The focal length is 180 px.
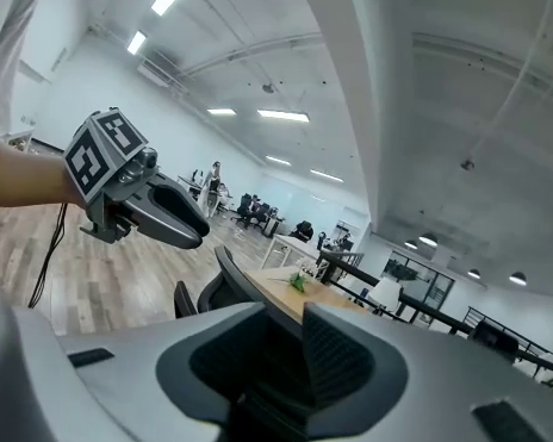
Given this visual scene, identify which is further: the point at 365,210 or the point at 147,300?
the point at 365,210

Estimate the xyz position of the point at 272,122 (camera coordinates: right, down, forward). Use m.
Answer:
(-0.154, -2.979, 4.932)

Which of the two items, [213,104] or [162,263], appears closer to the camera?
[162,263]

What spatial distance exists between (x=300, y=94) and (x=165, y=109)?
3989mm

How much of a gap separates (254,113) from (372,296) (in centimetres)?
549.1

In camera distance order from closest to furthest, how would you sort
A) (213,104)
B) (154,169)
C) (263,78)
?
(154,169)
(263,78)
(213,104)

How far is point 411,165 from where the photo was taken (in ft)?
10.136

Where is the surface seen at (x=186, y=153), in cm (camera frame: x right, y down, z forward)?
(-297.0, -217.9, 530.9)

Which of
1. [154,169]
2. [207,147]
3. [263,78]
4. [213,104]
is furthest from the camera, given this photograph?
[207,147]

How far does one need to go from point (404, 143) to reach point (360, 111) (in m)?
2.439

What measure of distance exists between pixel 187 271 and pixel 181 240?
219.8 cm

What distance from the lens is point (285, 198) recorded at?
6.010m

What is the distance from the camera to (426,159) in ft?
8.763

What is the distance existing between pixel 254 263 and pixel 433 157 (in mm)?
3985

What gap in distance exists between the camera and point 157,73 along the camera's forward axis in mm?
3272

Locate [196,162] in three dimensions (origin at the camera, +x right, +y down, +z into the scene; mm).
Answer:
(-2763, -1956, 5661)

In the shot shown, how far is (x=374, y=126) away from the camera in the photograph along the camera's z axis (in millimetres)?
1228

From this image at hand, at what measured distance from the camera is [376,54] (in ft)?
2.346

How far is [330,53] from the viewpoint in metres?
0.745

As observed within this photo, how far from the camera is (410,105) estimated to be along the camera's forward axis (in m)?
1.888

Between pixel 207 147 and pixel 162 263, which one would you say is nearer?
pixel 162 263

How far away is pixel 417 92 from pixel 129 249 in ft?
13.531

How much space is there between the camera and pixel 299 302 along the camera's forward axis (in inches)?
42.85
